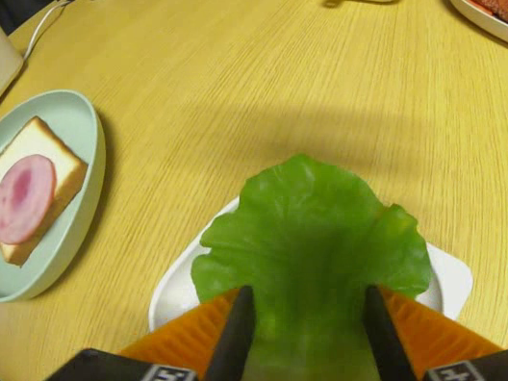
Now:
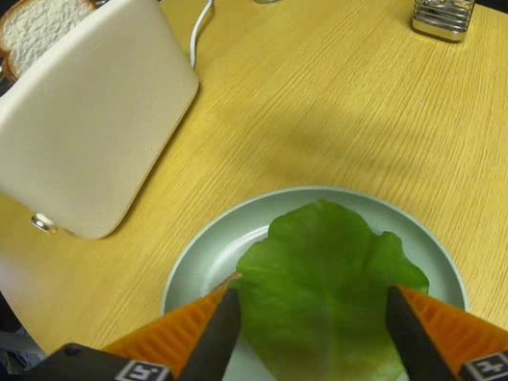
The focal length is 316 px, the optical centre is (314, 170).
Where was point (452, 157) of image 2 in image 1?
[162, 62]
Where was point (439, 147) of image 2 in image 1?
[154, 59]
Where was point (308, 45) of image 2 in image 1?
[104, 20]
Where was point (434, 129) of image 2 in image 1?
[158, 48]
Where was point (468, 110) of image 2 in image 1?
[198, 28]
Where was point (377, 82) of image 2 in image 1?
[135, 29]
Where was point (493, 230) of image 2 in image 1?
[175, 107]
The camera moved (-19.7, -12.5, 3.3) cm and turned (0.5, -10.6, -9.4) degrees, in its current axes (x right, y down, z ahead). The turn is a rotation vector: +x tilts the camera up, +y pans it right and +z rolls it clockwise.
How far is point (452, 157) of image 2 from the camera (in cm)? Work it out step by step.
Same point in image 1: (162, 62)
Lens distortion: too large to triangulate
Estimated depth ≈ 25.9 cm
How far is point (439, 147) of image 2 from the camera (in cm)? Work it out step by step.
Same point in image 1: (154, 59)
Lens distortion: too large to triangulate
Estimated depth ≈ 26.5 cm
